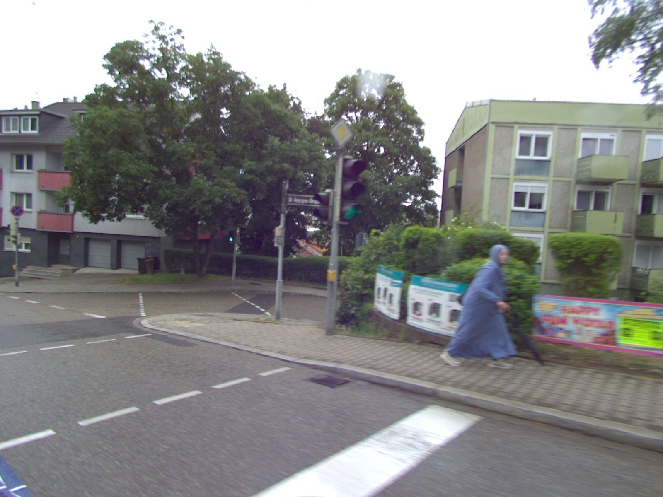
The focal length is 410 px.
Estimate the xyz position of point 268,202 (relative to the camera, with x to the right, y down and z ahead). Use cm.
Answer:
(-315, -223, 2044)

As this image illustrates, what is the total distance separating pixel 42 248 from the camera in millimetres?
27753

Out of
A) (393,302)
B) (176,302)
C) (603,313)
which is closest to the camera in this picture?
(603,313)

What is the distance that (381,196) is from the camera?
29724 mm

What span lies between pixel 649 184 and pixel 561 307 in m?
21.9

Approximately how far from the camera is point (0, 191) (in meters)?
27.9

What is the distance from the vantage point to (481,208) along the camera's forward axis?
77.5 feet

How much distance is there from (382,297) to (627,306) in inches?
160

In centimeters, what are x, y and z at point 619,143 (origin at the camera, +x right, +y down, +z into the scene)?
(1518, -539, 2261)

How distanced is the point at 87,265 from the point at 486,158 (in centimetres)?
2623

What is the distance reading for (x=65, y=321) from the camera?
33.7 ft

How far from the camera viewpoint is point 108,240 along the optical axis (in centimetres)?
2655

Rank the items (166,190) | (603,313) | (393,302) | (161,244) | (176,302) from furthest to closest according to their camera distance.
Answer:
(161,244) > (166,190) > (176,302) > (393,302) > (603,313)

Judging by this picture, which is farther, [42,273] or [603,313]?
[42,273]

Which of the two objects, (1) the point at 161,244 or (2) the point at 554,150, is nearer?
(2) the point at 554,150

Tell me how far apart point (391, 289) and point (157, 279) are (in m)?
19.9

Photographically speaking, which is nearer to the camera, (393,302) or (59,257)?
(393,302)

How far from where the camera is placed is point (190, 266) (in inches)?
989

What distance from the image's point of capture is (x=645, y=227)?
22197 millimetres

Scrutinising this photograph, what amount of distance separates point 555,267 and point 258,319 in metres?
9.11

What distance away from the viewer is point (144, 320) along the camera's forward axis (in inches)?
428

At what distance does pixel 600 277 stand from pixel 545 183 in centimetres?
1803

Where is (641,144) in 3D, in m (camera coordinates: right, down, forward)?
(16.27, -5.34, 22.60)
